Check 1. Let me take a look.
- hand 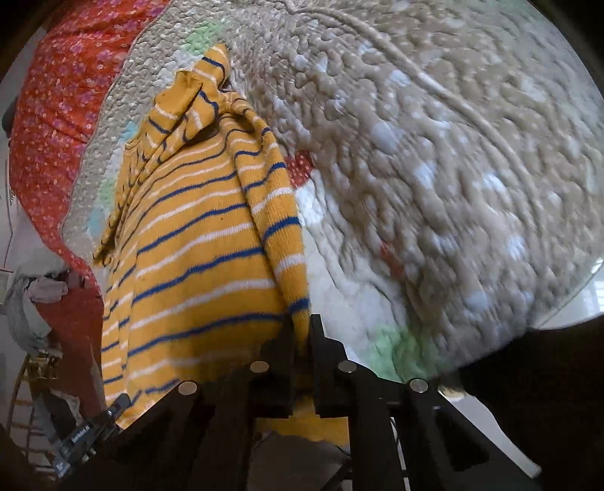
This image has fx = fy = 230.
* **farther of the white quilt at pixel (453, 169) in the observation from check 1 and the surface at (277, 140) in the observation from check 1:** the surface at (277, 140) in the observation from check 1
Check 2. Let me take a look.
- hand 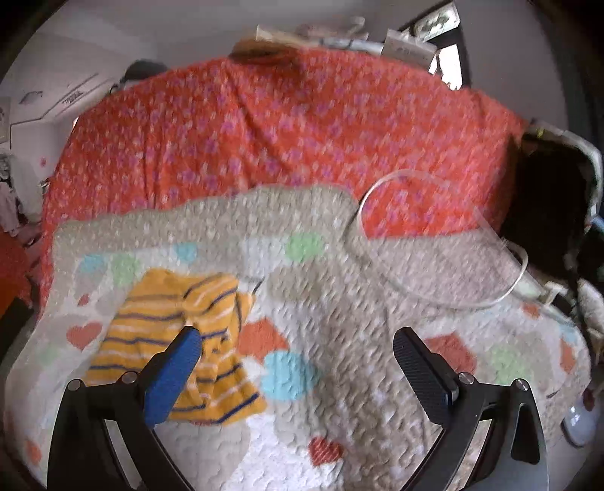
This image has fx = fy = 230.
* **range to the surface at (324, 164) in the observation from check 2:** 20.0 inches
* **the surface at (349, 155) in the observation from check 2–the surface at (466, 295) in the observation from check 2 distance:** 16.7 inches
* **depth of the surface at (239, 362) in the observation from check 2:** 10.0 inches
